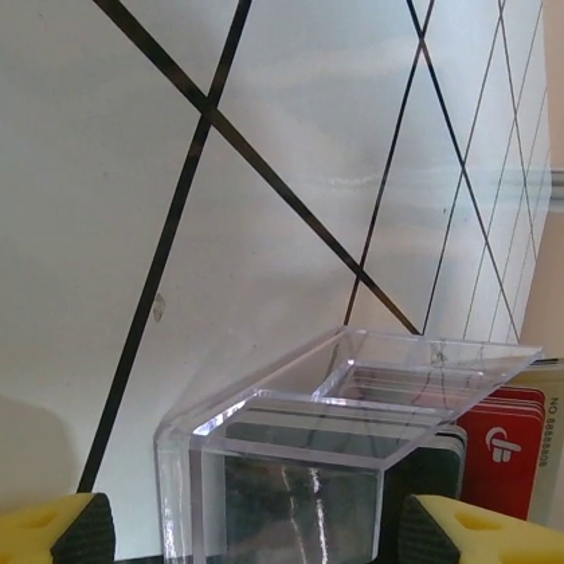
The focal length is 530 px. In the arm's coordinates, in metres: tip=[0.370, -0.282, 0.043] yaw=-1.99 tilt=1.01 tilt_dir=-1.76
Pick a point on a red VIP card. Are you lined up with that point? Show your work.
Red VIP card: pixel (502, 449)
Where the gripper would land if lowered straight down: (123, 466)
Error right in the picture ~ 0.077 m
Error up in the picture ~ -0.014 m (as if seen from straight overhead; perspective puts the point's pixel above the landing spot)
Picture right, in the arm's axes = (cos(yaw), sin(yaw)) = (cos(-1.99), sin(-1.99)) = (-0.407, -0.913)
Picture up, in the arm's axes = (-sin(yaw), cos(yaw)) = (0.913, -0.407)
Move = error right * picture right + error up * picture up = 0.077 * (-0.407, -0.913) + (-0.014) * (0.913, -0.407) = (-0.044, -0.065) m
Target = tip + move = (0.370, -0.282) + (-0.044, -0.065) = (0.326, -0.347) m
Distance to move = sqrt((-0.044)**2 + (-0.065)**2) = 0.078 m
Lined up (within 0.02 m)? 0.078 >= 0.02, so no
